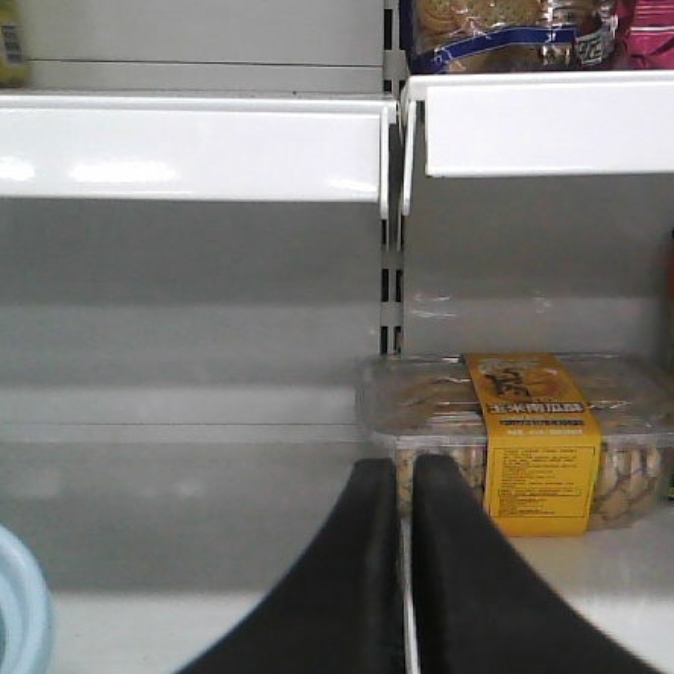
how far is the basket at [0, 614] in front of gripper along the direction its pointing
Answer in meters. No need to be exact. 0.11 meters
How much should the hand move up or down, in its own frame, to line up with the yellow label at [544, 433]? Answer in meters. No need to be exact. 0.17 meters down
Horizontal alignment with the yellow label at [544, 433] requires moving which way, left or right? right
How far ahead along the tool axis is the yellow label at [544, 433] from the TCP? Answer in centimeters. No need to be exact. 33 centimeters
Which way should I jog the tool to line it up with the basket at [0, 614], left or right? left
